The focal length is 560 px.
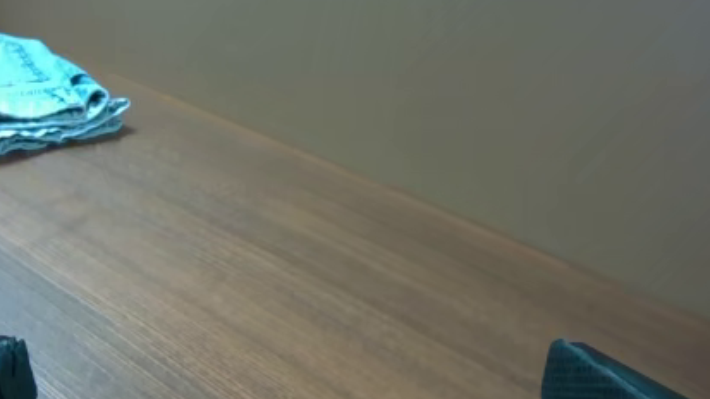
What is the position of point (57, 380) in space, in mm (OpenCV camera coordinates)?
(-169, 104, 306)

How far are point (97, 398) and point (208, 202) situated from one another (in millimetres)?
249

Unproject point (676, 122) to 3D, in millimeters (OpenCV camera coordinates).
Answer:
(291, -71, 539)

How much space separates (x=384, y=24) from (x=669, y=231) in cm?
35.0

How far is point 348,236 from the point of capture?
1.781 ft

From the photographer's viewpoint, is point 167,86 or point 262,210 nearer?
point 262,210

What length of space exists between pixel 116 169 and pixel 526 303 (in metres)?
0.410

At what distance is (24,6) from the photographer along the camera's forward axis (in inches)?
32.62

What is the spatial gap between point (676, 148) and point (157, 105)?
0.586 m

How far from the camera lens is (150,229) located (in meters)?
0.461

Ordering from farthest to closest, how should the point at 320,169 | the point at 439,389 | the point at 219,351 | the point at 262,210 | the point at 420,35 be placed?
the point at 320,169 > the point at 420,35 > the point at 262,210 > the point at 439,389 > the point at 219,351

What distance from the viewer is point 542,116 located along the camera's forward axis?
0.582 meters

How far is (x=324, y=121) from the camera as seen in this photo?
26.79 inches

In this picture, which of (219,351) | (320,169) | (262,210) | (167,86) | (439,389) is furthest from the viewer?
(167,86)

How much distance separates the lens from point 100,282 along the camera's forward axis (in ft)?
1.272

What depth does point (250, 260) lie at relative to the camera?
463 millimetres

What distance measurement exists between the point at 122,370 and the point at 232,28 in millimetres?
485

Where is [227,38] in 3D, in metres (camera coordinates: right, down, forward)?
(-0.165, -0.208, 0.698)

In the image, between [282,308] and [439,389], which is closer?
[439,389]

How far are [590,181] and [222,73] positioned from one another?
45.4cm

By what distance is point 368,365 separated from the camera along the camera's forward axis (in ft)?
1.293

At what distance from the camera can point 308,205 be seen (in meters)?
0.575

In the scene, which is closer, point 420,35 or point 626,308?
point 626,308
